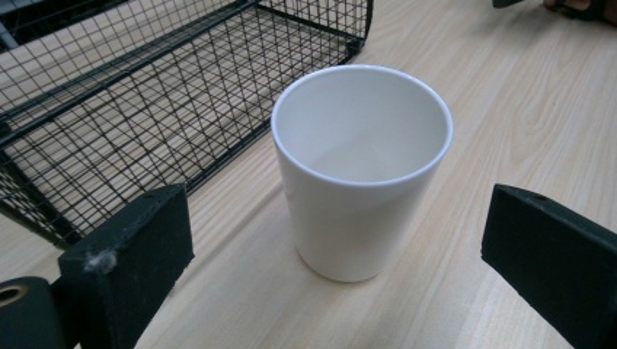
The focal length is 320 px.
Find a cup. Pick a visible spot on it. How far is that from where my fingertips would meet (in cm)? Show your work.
Where the fingertips would meet: pixel (335, 195), depth ≈ 11.4 cm
Cup: pixel (361, 121), depth ≈ 17.1 cm
Ahead = object depth − fingertip depth = 17.1 − 11.4 = 5.7 cm
Right of the fingertips ≈ 1.9 cm
Down from the fingertips ≈ -3.6 cm
Distance = √(ahead² + right² + down²) = √(5.7² + 1.9² + (-3.6)²) = 7.0 cm
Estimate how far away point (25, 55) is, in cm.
36.5
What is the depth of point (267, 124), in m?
0.271
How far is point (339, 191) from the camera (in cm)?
11.1
